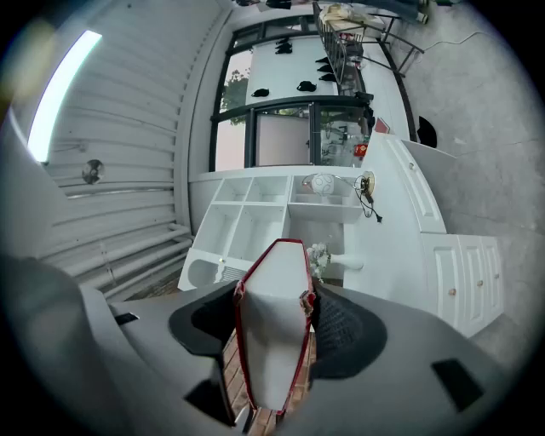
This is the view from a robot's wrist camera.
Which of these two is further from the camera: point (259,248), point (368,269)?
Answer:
point (259,248)
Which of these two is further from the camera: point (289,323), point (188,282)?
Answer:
point (188,282)
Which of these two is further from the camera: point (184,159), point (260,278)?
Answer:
point (184,159)
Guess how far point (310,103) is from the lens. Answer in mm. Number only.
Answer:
1317
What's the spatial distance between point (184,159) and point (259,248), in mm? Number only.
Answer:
1690
